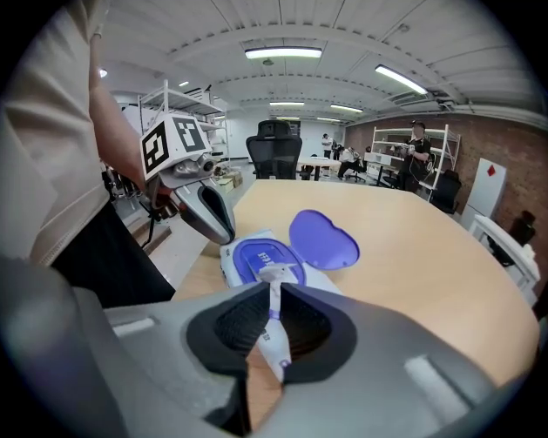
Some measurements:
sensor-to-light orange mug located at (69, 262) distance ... no light orange mug in view
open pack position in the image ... (254, 255)
